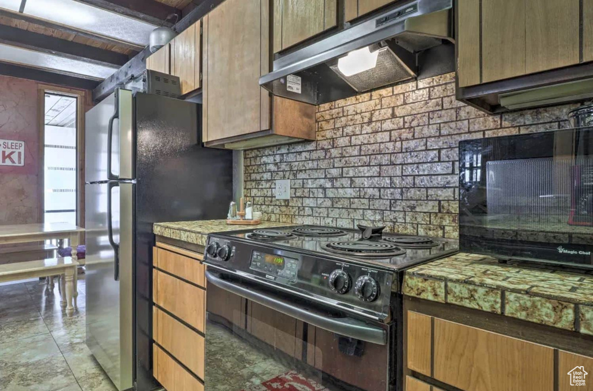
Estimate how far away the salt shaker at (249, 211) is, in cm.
219.3
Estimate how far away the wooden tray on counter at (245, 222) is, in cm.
213.3
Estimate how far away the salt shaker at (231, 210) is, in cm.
230.7
